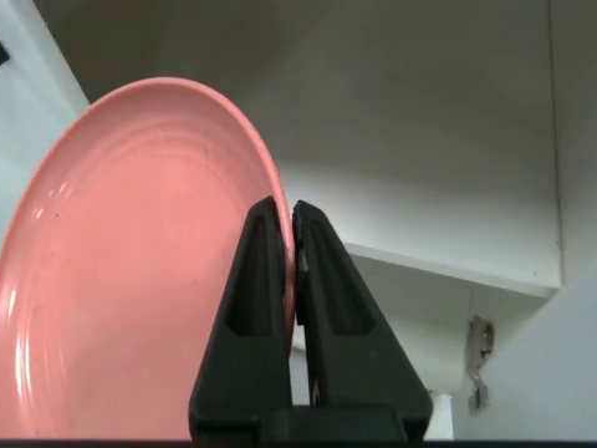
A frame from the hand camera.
The Euclidean distance from the surface at (435, 186) to the plate @ (124, 286) measures 302 mm.
Of the plate @ (124, 286) and the surface at (435, 186), the one farther from the camera is the surface at (435, 186).
The z-distance from the camera to the surface at (143, 106) is 150 mm.
The distance from the camera to the surface at (414, 296) is 598 mm.
The range from the camera to the surface at (143, 113) is 152 mm.
The 3D distance between the surface at (143, 113) and the surface at (414, 296) comes to 521 mm.
